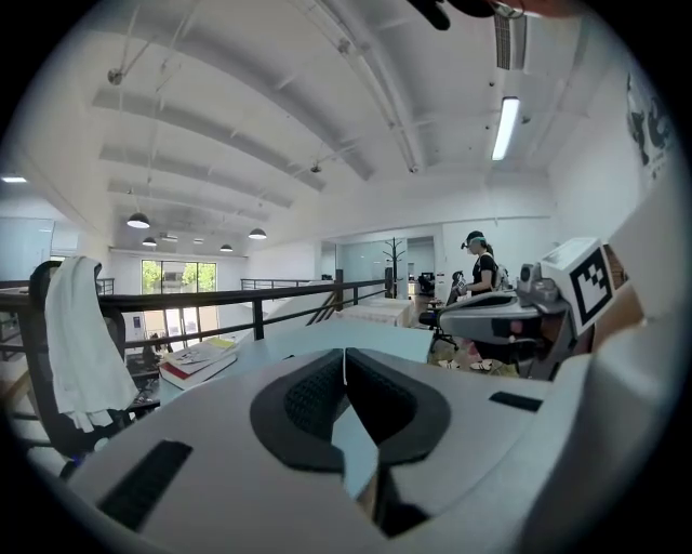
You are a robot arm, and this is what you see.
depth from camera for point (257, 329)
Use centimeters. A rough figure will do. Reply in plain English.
The distance between the lens and point (257, 329) is 108 cm.
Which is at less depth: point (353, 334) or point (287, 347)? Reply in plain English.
Comparing point (353, 334) and point (287, 347), the smaller distance from the camera belongs to point (287, 347).
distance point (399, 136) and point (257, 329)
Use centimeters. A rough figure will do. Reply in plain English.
The segment joining point (399, 136) and point (257, 329) has a length of 352 cm.
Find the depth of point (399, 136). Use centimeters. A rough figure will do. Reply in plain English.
Relative to the camera, point (399, 136) sits at a depth of 235 cm.
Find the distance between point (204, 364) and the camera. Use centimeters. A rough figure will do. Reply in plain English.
Point (204, 364) has a depth from the camera of 45 cm.
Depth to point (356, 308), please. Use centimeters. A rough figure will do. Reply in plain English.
The distance between the lens and point (356, 308) is 197 cm.
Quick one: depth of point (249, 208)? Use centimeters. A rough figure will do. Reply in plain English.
The range from the camera to point (249, 208) is 529 cm.
